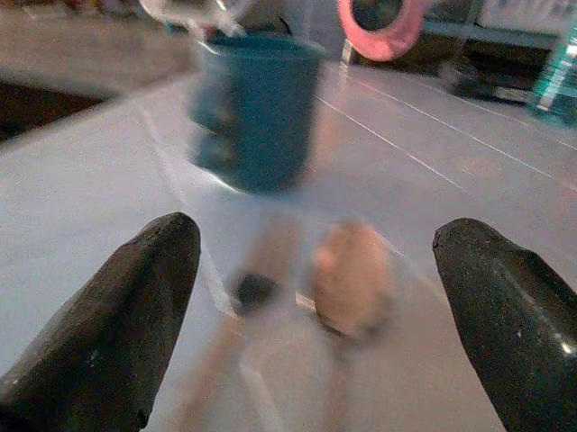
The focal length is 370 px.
Q: Report the depth value at the spot at [571, 93]. [centimetres] Roughly is fine.
A: Depth: 43 cm.
Q: How far is the spot at [144, 339] from where the picture was taken in centimetres? Roughly is fine.
A: The depth is 7 cm.
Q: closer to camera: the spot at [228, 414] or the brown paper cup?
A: I'd need a view that shows the brown paper cup, and this one doesn't.
